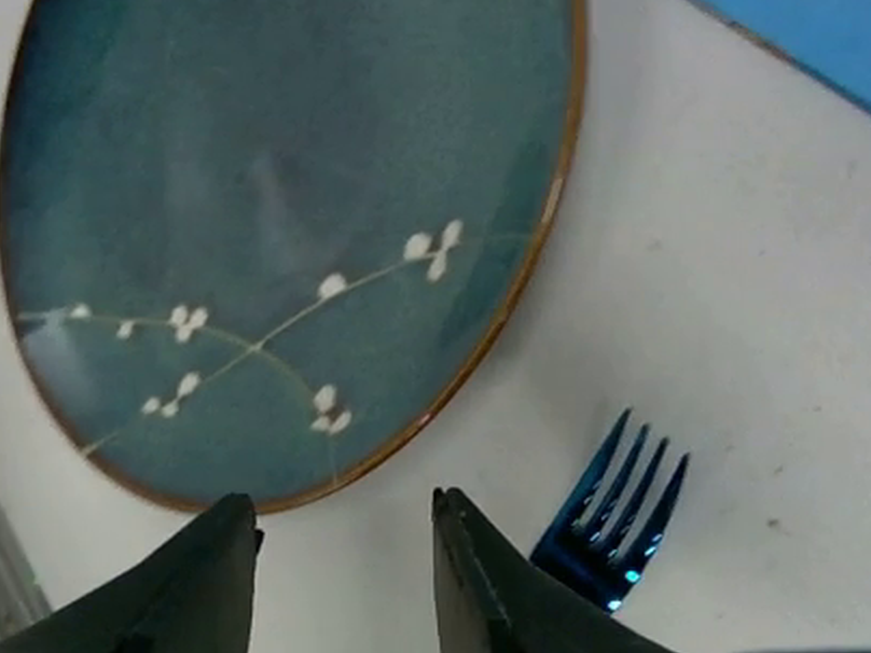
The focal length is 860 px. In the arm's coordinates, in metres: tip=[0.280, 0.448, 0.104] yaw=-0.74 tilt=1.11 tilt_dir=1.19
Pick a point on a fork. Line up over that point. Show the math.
Fork: pixel (587, 550)
Where the gripper would land: (525, 506)
Offset right in the image ≈ 0.017 m
Offset up in the image ≈ -0.011 m
Image right, in the arm's axes = (cos(yaw), sin(yaw)) = (cos(-0.74), sin(-0.74)) = (0.738, -0.674)
Image up, in the arm's axes = (-sin(yaw), cos(yaw)) = (0.674, 0.738)
Move = offset right × image right + offset up × image up = 0.017 × (0.738, -0.674) + (-0.011) × (0.674, 0.738) = (0.005, -0.020) m
Goal = tip + move = (0.280, 0.448) + (0.005, -0.020) = (0.285, 0.428) m
Distance to move = √(0.005² + (-0.020)²) = 0.021 m
Already lined up (within 0.02 m)? 0.021 ≥ 0.02, so no
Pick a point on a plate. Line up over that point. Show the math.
Plate: pixel (294, 104)
Where the gripper would land: (525, 506)
Offset right in the image ≈ -0.058 m
Offset up in the image ≈ 0.114 m
Image right, in the arm's axes = (cos(yaw), sin(yaw)) = (cos(-0.74), sin(-0.74)) = (0.738, -0.674)
Image up, in the arm's axes = (-sin(yaw), cos(yaw)) = (0.674, 0.738)
Move = offset right × image right + offset up × image up = -0.058 × (0.738, -0.674) + 0.114 × (0.674, 0.738) = (0.034, 0.123) m
Goal = tip + move = (0.280, 0.448) + (0.034, 0.123) = (0.314, 0.571) m
Distance to move = √(0.034² + 0.123²) = 0.128 m
Already lined up (within 0.02 m)? 0.128 ≥ 0.02, so no
